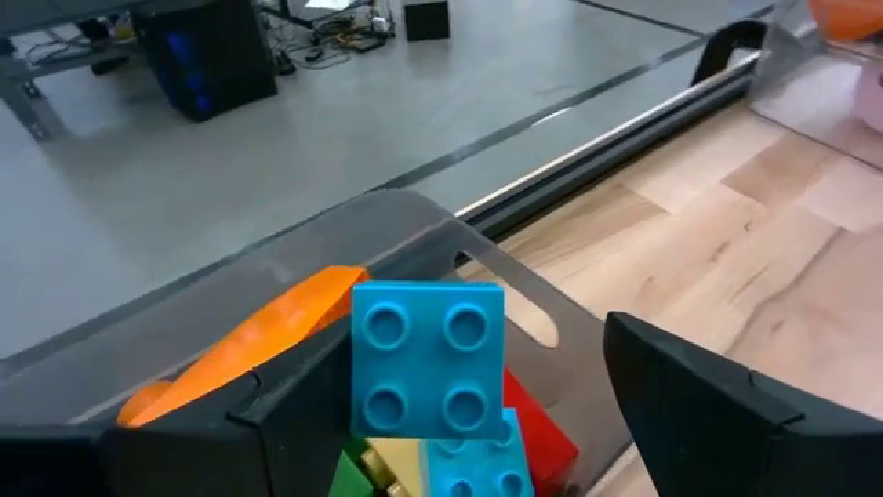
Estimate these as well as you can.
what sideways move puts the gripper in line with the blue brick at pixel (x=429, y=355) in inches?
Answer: left: 0.5 inches
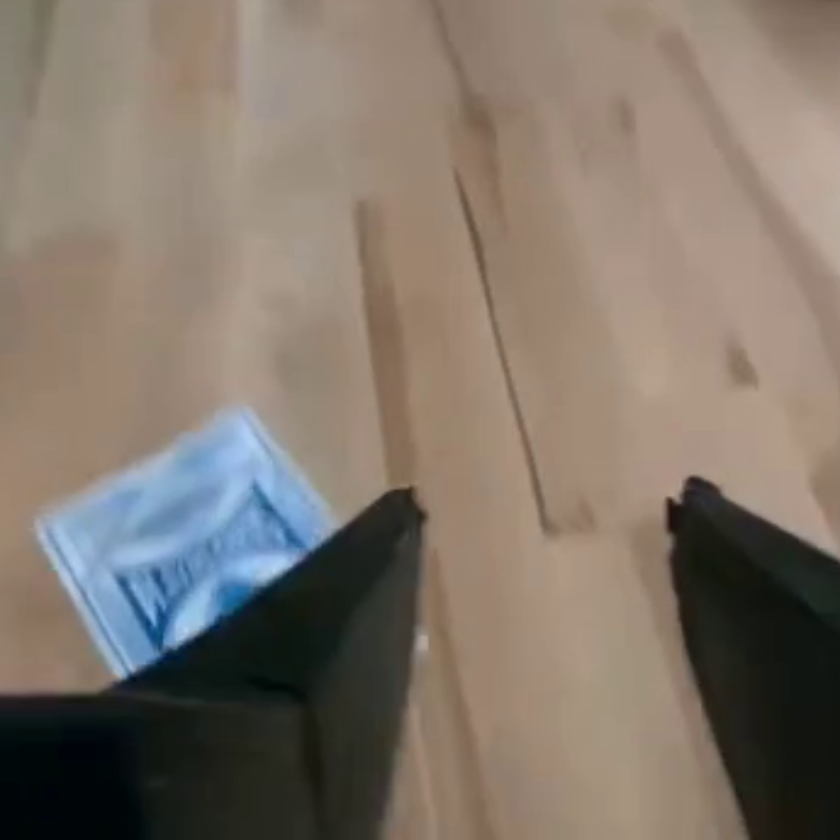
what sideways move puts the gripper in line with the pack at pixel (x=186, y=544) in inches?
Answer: left: 3.5 inches
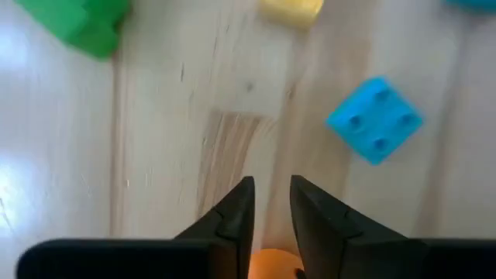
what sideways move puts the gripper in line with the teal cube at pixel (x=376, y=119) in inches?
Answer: right: 2.0 inches
